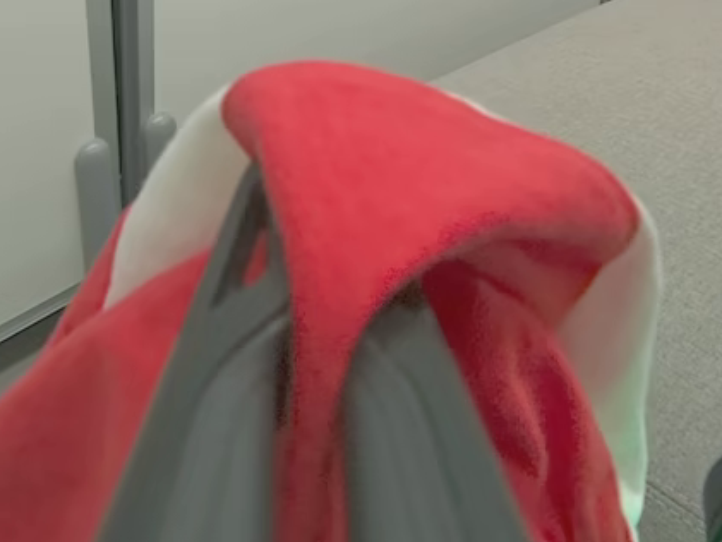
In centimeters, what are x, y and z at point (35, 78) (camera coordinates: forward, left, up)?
(69.5, 28.0, 16.5)

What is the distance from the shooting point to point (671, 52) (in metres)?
0.743

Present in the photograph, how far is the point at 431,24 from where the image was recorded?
112.8 centimetres

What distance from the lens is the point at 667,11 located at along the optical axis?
2.793ft

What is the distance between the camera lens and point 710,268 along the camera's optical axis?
50.3cm

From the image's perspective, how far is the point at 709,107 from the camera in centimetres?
65.9

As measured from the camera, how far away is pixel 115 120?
800mm

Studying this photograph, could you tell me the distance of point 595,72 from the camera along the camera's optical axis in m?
0.704

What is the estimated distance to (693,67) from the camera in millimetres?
717

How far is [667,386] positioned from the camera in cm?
44.9
